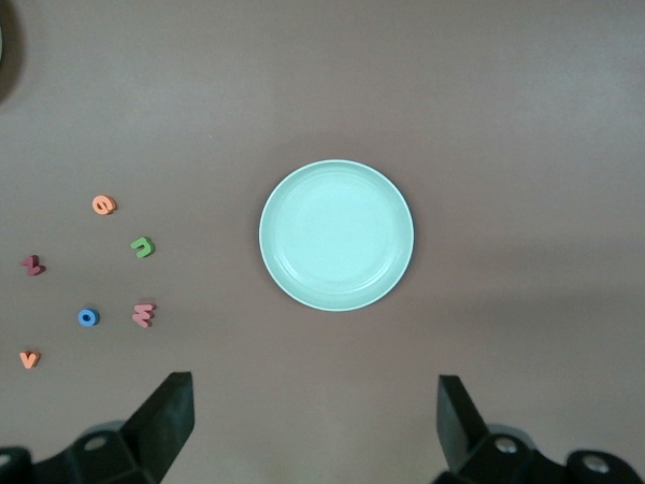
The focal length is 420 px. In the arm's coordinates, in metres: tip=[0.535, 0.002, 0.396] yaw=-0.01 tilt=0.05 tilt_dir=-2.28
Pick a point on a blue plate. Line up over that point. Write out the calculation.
Blue plate: at (335, 237)
Spot straight below the gripper: (345, 231)
Offset right in the image ~ -0.014 m
Offset up in the image ~ -0.008 m
Image right, in the arm's axes = (cos(yaw), sin(yaw)) = (cos(-0.01), sin(-0.01)) = (1.000, -0.010)
Image up, in the arm's axes = (-sin(yaw), cos(yaw)) = (0.010, 1.000)
Move = offset right * image right + offset up * image up = -0.014 * (1.000, -0.010) + (-0.008) * (0.010, 1.000) = (-0.014, -0.008) m
New position = tip + move = (0.535, 0.002) + (-0.014, -0.008) = (0.521, -0.006) m
Distance to move = sqrt((-0.014)**2 + (-0.008)**2) = 0.016 m
Lined up before the move (within 0.02 m)? 0.016 < 0.02, so yes
